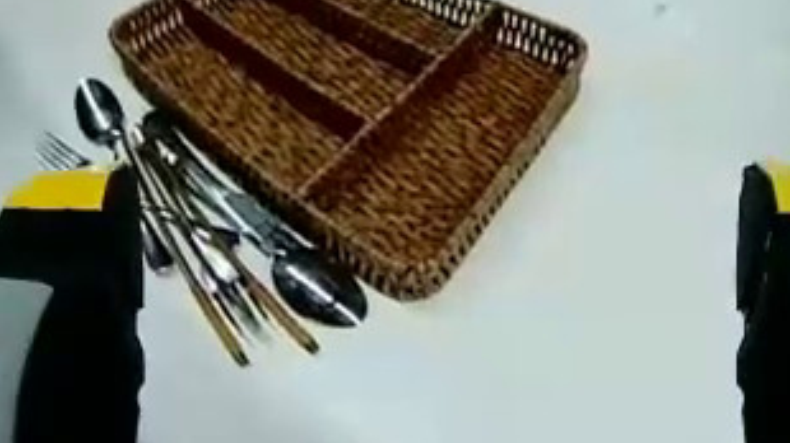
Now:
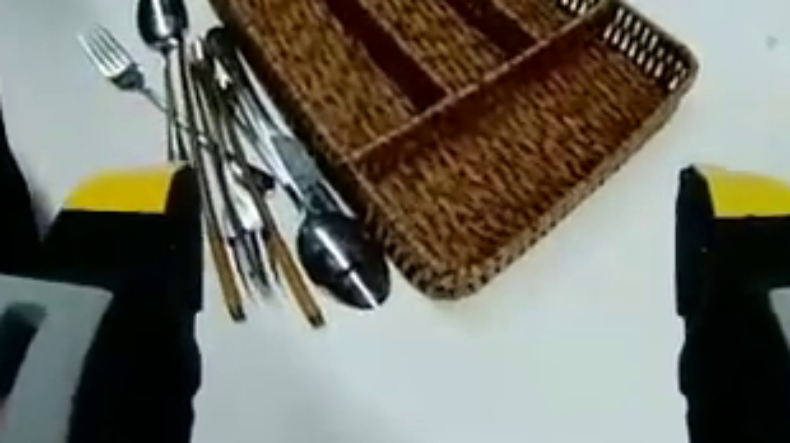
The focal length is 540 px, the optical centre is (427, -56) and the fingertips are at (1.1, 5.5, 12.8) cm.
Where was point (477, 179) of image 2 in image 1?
[416, 190]
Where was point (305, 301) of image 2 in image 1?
[297, 333]
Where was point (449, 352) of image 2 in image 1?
[426, 351]
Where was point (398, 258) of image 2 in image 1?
[365, 273]
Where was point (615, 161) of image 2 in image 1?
[531, 144]
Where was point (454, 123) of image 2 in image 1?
[381, 146]
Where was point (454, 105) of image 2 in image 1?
[376, 129]
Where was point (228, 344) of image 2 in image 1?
[239, 389]
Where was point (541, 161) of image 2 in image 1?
[467, 161]
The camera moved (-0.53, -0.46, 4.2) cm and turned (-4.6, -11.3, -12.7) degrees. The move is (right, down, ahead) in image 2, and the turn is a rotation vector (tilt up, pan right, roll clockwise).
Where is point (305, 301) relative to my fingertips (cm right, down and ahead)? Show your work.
Same point in image 1: (297, 333)
Lens distortion: too large to triangulate
Depth by eye ≈ 24.6 cm
Right of the camera ≈ -6.8 cm
Down from the camera ≈ 19.9 cm
From the fingertips = (right, down, depth) - fingertips = (-6.8, 19.9, 24.6) - (1.1, 5.5, 12.8) = (-7.9, 14.4, 11.8) cm
Between the fingers? no
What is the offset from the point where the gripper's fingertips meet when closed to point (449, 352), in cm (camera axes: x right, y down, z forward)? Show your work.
Same point in image 1: (426, 351)
Lens distortion: too large to triangulate
Depth by eye ≈ 23.4 cm
Right of the camera ≈ 1.2 cm
Down from the camera ≈ 22.6 cm
From the fingertips = (right, down, depth) - fingertips = (1.2, 22.6, 23.4) - (1.1, 5.5, 12.8) = (0.1, 17.1, 10.6) cm
Between the fingers? no
